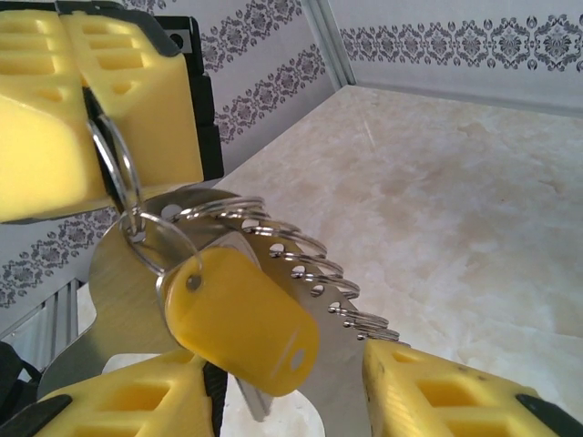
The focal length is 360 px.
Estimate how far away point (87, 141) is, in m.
0.065
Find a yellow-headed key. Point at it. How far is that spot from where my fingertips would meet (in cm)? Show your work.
Where the fingertips would meet: at (294, 357), depth: about 9.3 cm
Yellow-headed key: at (241, 319), depth: about 8.0 cm
Ahead = object depth - fingertip depth = 8.0 - 9.3 = -1.3 cm
Right of the fingertips: about -1.2 cm
Down from the fingertips: about -1.4 cm
Straight-line distance = sqrt(ahead^2 + right^2 + down^2) = sqrt((-1.3)^2 + (-1.2)^2 + (-1.4)^2) = 2.3 cm
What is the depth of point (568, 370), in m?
0.265
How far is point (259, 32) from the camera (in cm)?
71.3
